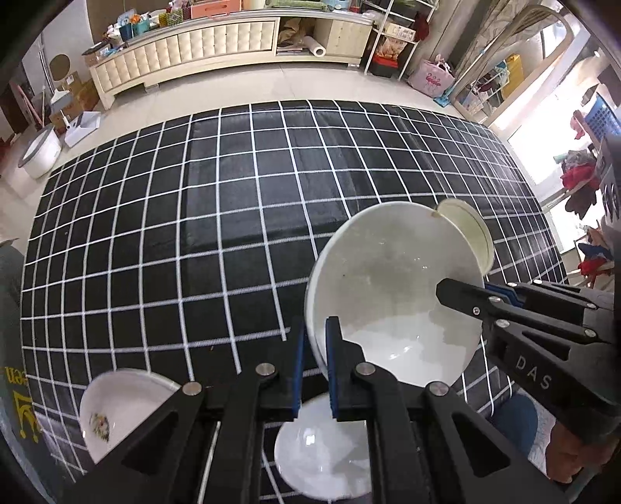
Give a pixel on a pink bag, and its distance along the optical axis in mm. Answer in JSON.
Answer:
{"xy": [431, 78], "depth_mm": 1148}

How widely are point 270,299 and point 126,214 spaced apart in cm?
22.2

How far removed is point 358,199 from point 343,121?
0.531 feet

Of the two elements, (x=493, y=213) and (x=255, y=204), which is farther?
(x=493, y=213)

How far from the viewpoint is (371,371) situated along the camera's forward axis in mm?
74

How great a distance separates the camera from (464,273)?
0.138 meters

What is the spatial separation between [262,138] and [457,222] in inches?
11.51

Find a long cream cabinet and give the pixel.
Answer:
(193, 50)

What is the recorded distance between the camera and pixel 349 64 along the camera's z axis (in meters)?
1.200

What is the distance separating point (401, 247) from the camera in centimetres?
14.9

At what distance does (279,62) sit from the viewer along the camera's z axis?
112.4 cm

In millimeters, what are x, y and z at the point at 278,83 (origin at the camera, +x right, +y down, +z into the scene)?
(-199, -963, 1029)

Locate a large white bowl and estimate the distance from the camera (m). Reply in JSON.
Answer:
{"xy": [388, 294], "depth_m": 0.165}

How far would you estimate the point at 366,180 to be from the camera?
0.306 m

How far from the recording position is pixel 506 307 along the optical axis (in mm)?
99

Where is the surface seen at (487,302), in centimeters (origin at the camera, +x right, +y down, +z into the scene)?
(10.1, 2.5, 11.1)

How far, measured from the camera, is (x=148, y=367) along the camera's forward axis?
0.182 m

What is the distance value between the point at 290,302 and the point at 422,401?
0.182 meters

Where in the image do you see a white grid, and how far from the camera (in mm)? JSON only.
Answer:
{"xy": [193, 232], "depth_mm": 241}

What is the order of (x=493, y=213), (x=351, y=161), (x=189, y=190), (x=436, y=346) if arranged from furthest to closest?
(x=493, y=213)
(x=351, y=161)
(x=189, y=190)
(x=436, y=346)

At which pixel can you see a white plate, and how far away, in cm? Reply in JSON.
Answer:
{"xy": [321, 454], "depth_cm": 17.8}

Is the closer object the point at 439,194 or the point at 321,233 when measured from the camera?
the point at 321,233
